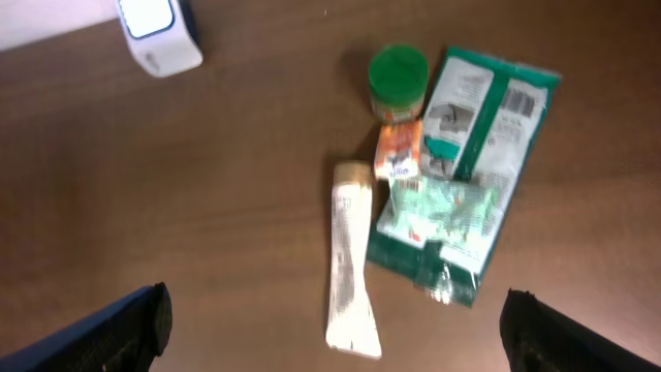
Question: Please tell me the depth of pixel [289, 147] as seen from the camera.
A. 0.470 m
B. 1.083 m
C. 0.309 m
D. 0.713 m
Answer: A. 0.470 m

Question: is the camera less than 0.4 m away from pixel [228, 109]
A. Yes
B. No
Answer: B. No

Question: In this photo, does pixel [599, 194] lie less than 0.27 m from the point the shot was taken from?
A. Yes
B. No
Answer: B. No

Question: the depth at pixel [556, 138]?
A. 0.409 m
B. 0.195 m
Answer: A. 0.409 m

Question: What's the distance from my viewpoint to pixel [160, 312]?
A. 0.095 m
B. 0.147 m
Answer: A. 0.095 m

